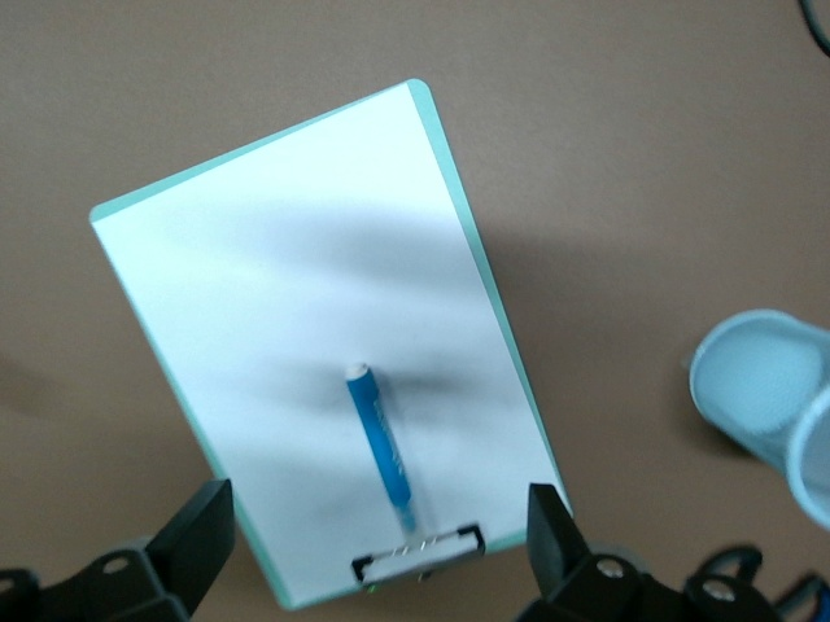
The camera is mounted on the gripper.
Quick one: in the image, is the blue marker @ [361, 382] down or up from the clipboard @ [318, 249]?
Down

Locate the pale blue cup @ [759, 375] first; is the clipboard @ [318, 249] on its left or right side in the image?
Left

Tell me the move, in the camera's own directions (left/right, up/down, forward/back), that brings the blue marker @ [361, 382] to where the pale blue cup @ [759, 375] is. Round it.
25 centimetres to the right, 0 centimetres up, 0 centimetres back

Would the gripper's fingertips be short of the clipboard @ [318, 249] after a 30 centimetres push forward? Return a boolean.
False

